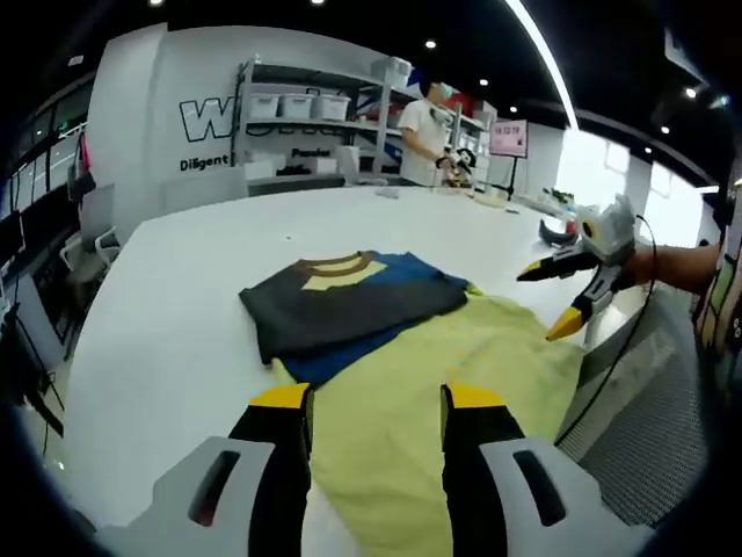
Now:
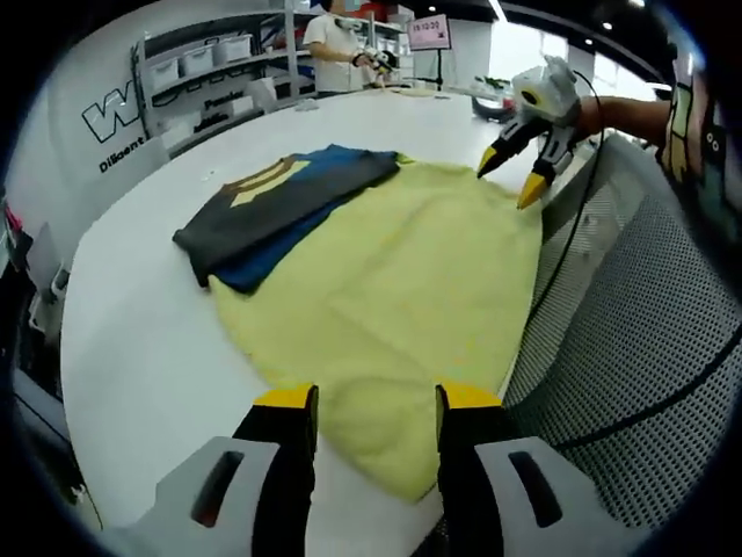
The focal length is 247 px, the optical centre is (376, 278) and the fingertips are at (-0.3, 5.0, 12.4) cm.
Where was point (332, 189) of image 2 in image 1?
[404, 309]
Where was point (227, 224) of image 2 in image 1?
[298, 308]
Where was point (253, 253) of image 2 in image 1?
[321, 352]
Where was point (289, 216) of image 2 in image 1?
[360, 327]
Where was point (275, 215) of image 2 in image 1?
[347, 319]
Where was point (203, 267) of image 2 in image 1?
[270, 349]
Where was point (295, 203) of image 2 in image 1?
[367, 313]
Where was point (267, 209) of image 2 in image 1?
[340, 309]
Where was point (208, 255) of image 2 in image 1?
[276, 337]
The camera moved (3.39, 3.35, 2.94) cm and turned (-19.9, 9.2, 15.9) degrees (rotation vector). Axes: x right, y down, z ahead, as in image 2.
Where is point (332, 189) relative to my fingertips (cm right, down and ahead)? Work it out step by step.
Match in image 1: (404, 309)
Lens distortion: too large to triangulate
Estimated depth ≈ 29.0 cm
Right of the camera ≈ -5.5 cm
Down from the camera ≈ -11.0 cm
From the fingertips = (right, down, depth) − fingertips = (-5.5, -11.0, 29.0) − (-0.3, 5.0, 12.4) = (-5.2, -16.0, 16.6) cm
Between the fingers? no
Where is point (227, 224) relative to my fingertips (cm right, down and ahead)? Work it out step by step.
Match in image 1: (298, 308)
Lens distortion: too large to triangulate
Estimated depth ≈ 25.0 cm
Right of the camera ≈ -17.7 cm
Down from the camera ≈ -6.4 cm
From the fingertips = (right, down, depth) − fingertips = (-17.7, -6.4, 25.0) − (-0.3, 5.0, 12.4) = (-17.4, -11.4, 12.6) cm
Between the fingers? no
